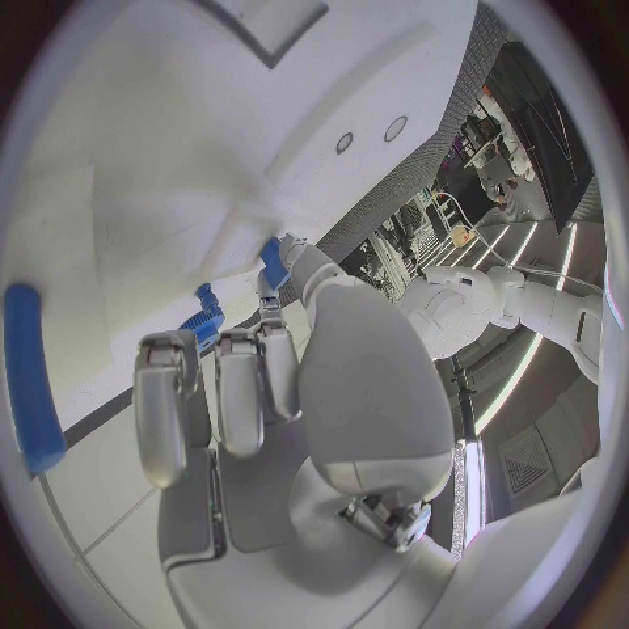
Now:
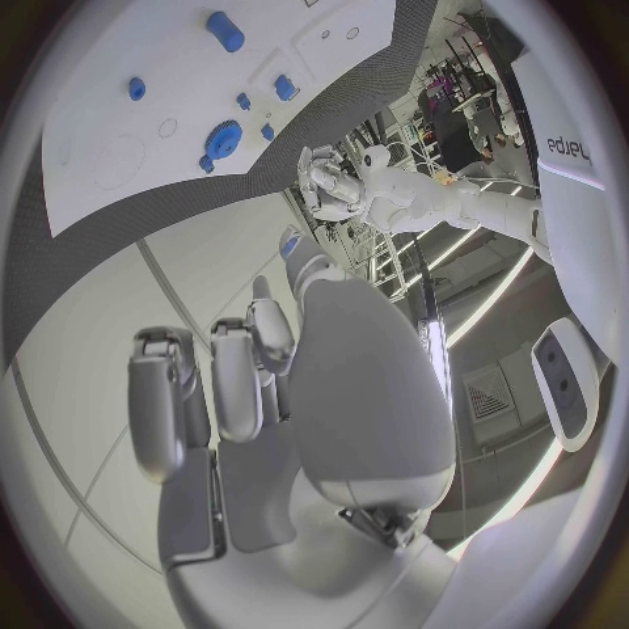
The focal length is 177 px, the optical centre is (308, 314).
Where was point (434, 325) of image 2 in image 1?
[471, 446]
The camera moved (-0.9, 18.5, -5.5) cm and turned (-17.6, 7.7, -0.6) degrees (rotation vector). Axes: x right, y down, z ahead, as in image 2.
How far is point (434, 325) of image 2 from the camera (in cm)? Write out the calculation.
Same point in image 1: (471, 446)
Lens distortion: too large to triangulate
Estimated depth: about 59.5 cm
